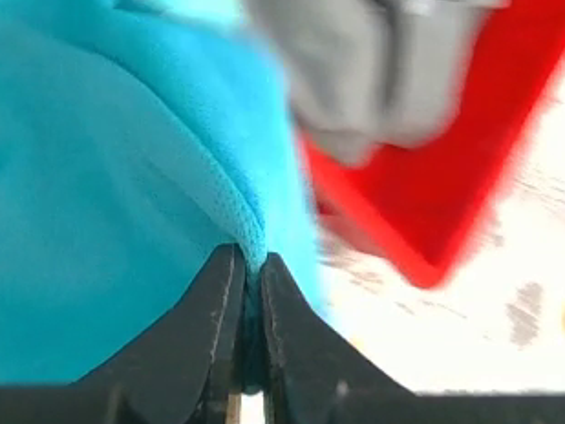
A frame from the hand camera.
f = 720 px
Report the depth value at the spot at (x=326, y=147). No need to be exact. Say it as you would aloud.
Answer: Seventeen inches
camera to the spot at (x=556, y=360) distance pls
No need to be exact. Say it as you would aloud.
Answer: Twenty-five inches
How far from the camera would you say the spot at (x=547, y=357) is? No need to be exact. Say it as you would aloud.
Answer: Twenty-four inches
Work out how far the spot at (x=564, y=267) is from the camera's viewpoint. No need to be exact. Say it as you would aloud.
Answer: Twenty-five inches
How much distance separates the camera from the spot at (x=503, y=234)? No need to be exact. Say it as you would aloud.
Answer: Twenty-three inches
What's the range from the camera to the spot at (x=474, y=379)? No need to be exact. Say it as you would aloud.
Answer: Twenty-two inches
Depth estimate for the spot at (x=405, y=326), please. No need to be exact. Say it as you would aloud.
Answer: Twenty-one inches
